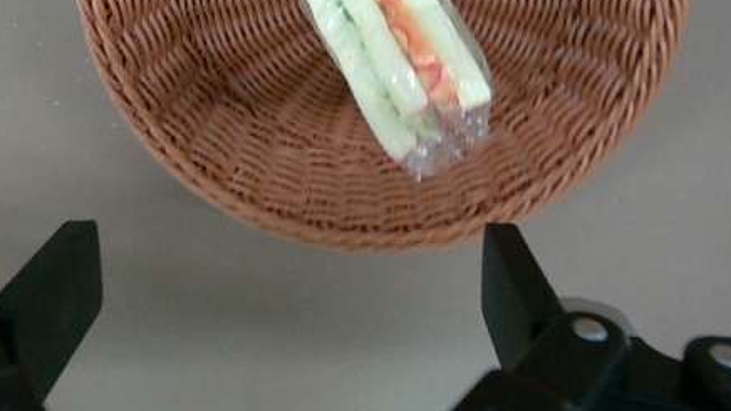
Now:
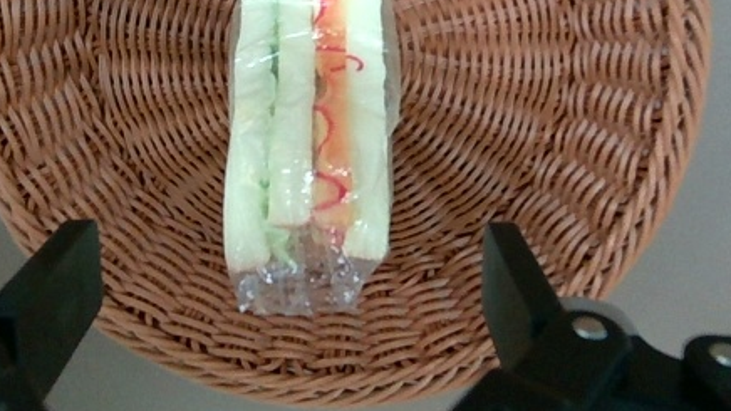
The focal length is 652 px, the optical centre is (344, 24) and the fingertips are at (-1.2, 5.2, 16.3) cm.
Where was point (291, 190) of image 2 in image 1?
[404, 89]
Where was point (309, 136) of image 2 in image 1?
[397, 48]
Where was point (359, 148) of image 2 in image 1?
[434, 36]
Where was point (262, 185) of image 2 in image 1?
[385, 97]
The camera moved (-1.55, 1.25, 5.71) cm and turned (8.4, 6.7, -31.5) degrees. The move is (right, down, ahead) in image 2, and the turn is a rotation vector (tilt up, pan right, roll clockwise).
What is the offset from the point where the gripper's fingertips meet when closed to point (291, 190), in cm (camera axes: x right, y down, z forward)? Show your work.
Match in image 1: (404, 89)
Lens distortion: small
Corrected for the turn = (404, 89) rotated by (-8.4, -6.7, 31.5) degrees = (262, 185)
Parallax in x = 262 - 291 = -29 px
Pixels from centre = 262 - 344 = -82 px
Depth = (focal length × move right - pixels from centre × move ahead) / parallax = (652 × (-1.55) - (-82) × 5.71) / (-29) = (-1010.6 - (-468.22)) / (-29) = -542.38 / (-29) = 18.7 cm
Right of the camera = (x - centre x) × depth / focal length = (291 - 344) × 18.7 / 652 = -1.5 cm
Down from the camera = (y - centre y) × depth / focal length = (190 - 24) × 18.7 / 652 = 4.8 cm
From the fingertips = (right, down, depth) - fingertips = (-1.5, 4.8, 18.7) - (-1.2, 5.2, 16.3) = (-0.3, -0.4, 2.4) cm
If I closed now, would that point be between the fingertips? no
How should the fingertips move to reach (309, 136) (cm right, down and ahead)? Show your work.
Match in image 1: (397, 48)
Lens distortion: small
Corrected for the turn = (397, 48) rotated by (-8.4, -6.7, 31.5) degrees = (278, 144)
Parallax in x = 278 - 309 = -31 px
Pixels from centre = 278 - 344 = -66 px
Depth = (focal length × move right - pixels from centre × move ahead) / parallax = (652 × (-1.55) - (-66) × 5.71) / (-31) = (-1010.6 - (-376.86)) / (-31) = -633.74 / (-31) = 20.4 cm
Right of the camera = (x - centre x) × depth / focal length = (309 - 344) × 20.4 / 652 = -1.1 cm
Down from the camera = (y - centre y) × depth / focal length = (136 - 24) × 20.4 / 652 = 3.5 cm
From the fingertips = (right, down, depth) - fingertips = (-1.1, 3.5, 20.4) - (-1.2, 5.2, 16.3) = (0.1, -1.7, 4.1) cm
If I closed now, would that point be between the fingertips? no
